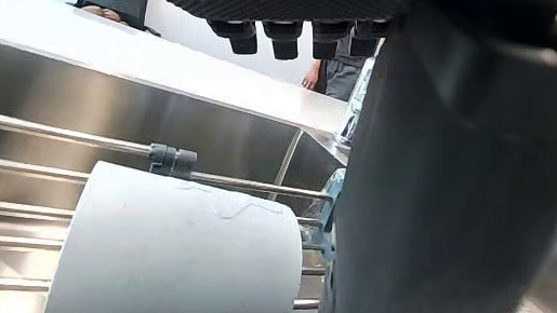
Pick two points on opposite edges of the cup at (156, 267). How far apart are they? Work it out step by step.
Actual size ≈ 10.2 cm
Opposite edges: (61, 246), (294, 299)
Size in the image = √((294 - 61)² + (299 - 246)²) = 239 px
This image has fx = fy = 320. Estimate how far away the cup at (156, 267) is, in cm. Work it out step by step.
Distance from the camera = focal length × actual size / size in the image = 320 × 10.2 / 239 = 13.7 cm
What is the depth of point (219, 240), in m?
0.146
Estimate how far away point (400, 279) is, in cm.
6.1
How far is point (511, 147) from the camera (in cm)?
4.7
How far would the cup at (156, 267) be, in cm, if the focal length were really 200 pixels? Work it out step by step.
Distance from the camera = focal length × actual size / size in the image = 200 × 10.2 / 239 = 8.5 cm
